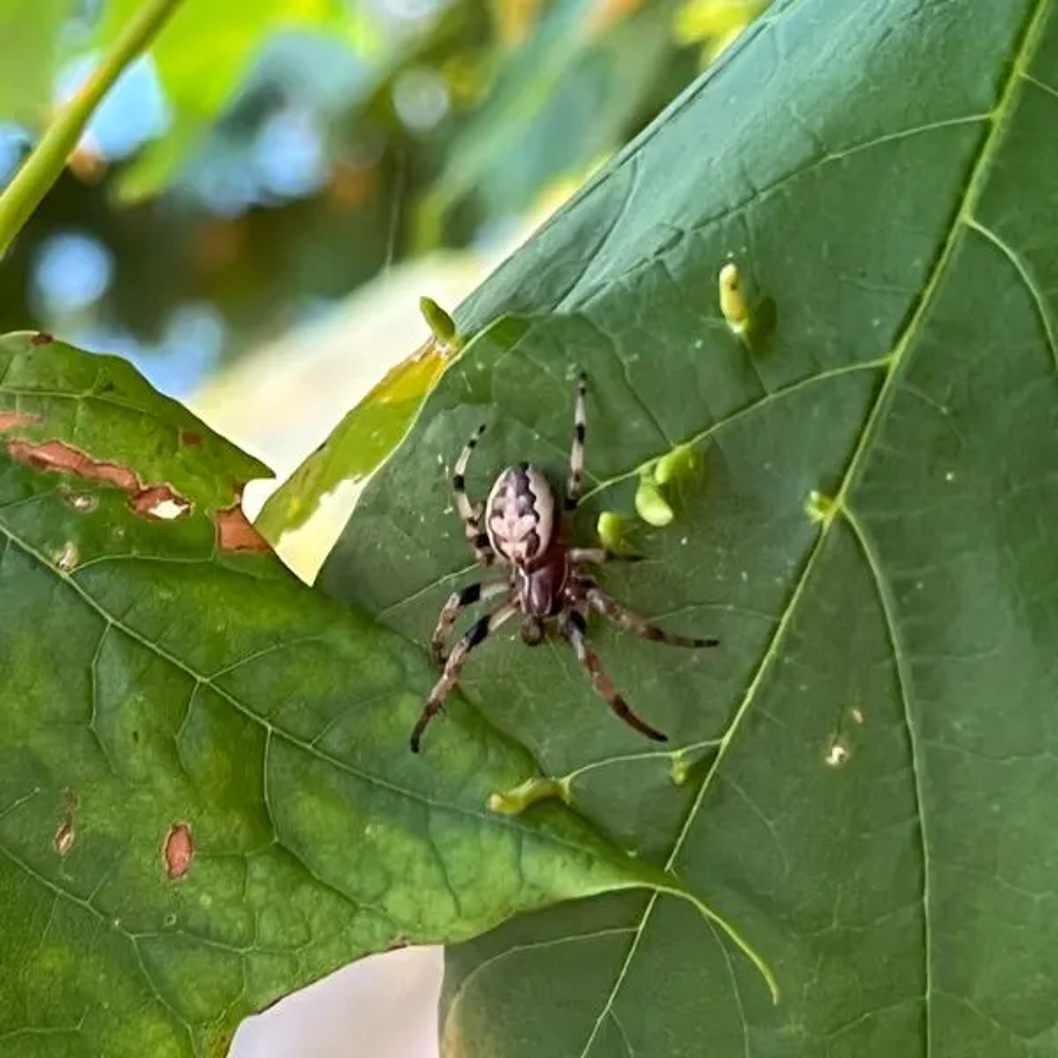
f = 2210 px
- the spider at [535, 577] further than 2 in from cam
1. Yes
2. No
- 1. Yes
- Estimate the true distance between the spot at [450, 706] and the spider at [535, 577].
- 0.4 in
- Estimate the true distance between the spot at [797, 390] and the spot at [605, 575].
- 0.6 in
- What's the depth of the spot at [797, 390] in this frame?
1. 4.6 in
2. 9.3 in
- 1. 4.6 in
